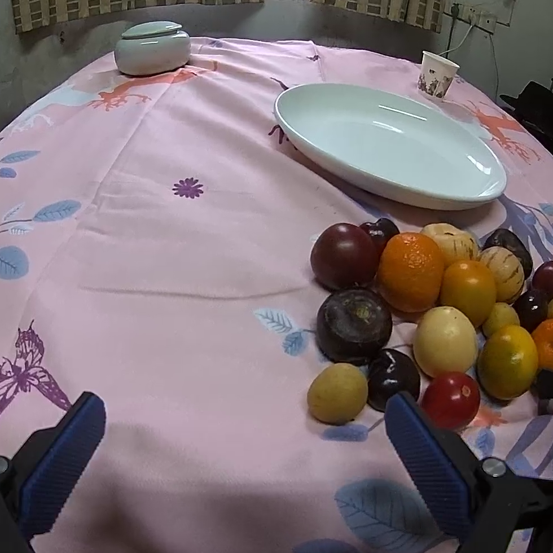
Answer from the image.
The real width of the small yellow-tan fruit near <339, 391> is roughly 0.030 m.
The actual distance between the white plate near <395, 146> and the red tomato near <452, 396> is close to 0.292 m.
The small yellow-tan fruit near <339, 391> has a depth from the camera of 0.144 m.
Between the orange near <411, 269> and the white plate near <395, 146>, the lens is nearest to the orange.
